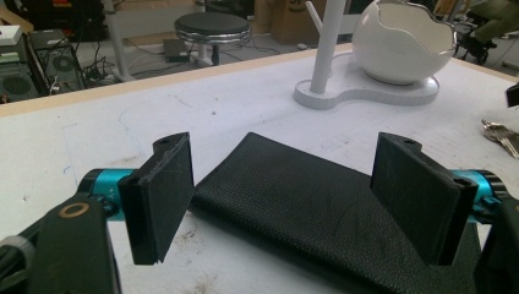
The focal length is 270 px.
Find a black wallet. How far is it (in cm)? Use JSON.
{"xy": [290, 196], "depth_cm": 18.9}
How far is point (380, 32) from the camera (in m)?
0.336
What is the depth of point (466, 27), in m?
2.327
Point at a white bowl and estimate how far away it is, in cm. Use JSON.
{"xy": [404, 43], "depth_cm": 32.3}
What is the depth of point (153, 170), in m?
0.076
